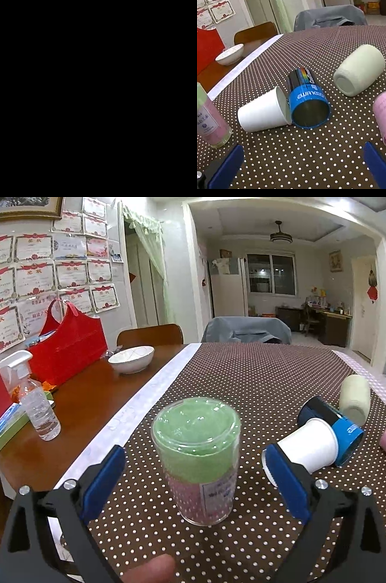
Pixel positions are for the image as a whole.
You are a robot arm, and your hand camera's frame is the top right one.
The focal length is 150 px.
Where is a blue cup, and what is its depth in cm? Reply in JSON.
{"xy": [310, 101], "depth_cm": 23.2}
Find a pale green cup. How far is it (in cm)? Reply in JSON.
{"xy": [361, 70], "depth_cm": 25.8}
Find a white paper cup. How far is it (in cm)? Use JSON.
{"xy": [261, 116], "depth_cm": 24.8}
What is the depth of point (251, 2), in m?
1.956
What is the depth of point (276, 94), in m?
0.243
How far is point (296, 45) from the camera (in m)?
0.599
